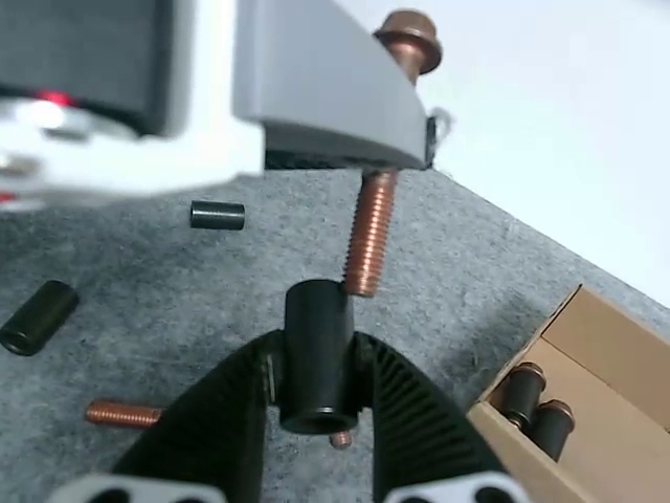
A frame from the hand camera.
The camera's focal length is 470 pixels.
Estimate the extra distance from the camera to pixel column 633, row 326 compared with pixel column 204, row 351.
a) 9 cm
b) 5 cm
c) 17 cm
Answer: b)
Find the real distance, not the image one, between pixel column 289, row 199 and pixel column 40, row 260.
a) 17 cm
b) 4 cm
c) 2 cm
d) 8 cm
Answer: a)
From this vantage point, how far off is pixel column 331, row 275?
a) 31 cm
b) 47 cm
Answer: a)
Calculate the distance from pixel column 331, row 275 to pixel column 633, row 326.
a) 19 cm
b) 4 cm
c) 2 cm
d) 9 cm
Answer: a)
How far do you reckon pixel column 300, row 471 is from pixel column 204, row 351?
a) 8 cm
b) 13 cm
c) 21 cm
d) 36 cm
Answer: a)
